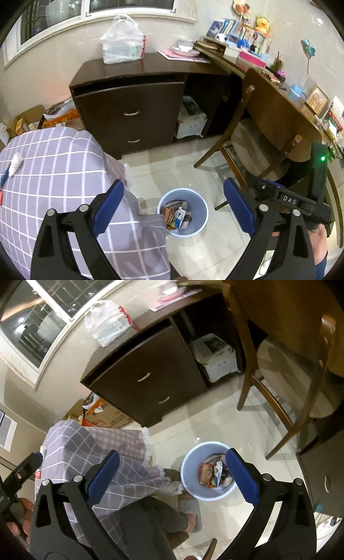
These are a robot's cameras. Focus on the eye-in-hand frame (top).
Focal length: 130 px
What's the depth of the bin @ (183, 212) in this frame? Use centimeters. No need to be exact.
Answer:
68
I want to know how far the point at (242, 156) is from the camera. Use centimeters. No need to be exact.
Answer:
62
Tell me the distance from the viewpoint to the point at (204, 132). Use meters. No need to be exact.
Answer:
1.10
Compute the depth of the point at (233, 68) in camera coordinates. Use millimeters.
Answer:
557
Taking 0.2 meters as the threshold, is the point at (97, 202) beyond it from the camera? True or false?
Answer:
false
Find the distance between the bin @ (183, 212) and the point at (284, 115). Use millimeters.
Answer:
682
